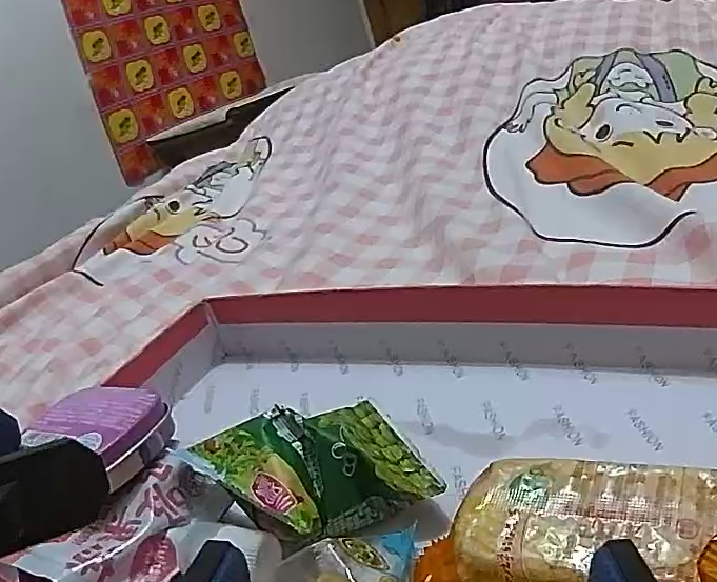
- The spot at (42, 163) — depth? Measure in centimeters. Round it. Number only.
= 175
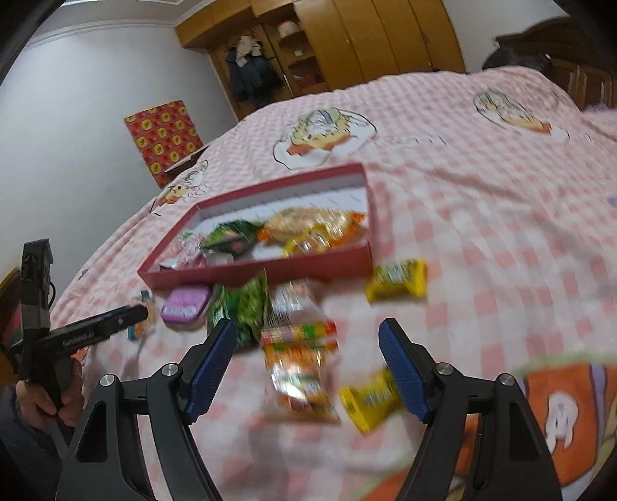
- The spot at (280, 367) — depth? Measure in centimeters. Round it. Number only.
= 13
